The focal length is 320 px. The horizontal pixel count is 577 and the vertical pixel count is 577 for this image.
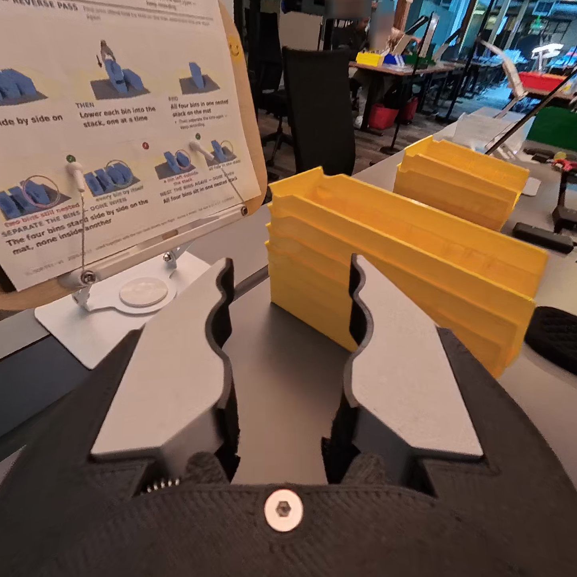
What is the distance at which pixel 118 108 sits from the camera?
28.5 centimetres

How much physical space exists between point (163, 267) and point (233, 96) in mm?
265

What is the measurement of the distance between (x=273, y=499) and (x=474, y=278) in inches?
10.67

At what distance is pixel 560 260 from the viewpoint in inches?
26.81

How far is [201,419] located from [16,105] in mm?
289

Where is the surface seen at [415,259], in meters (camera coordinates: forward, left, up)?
(0.294, -0.117, 0.028)

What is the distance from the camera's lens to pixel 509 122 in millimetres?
1446

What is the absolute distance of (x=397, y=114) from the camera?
4385 mm

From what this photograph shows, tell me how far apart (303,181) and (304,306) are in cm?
16.3

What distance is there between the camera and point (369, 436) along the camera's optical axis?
69 mm

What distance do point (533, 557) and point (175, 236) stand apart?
1.091 feet

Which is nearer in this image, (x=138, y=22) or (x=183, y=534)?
(x=183, y=534)

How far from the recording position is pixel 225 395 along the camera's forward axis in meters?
0.074

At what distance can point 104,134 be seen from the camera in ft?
0.917

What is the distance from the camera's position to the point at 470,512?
2.09 inches

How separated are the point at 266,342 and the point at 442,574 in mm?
381

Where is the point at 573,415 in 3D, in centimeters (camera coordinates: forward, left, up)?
(38.4, -34.5, -15.2)

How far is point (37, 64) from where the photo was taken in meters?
0.238

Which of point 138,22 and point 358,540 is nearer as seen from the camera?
point 358,540

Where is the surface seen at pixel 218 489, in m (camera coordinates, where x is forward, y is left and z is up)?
(0.053, 0.011, -0.033)

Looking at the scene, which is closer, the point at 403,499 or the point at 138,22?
the point at 403,499
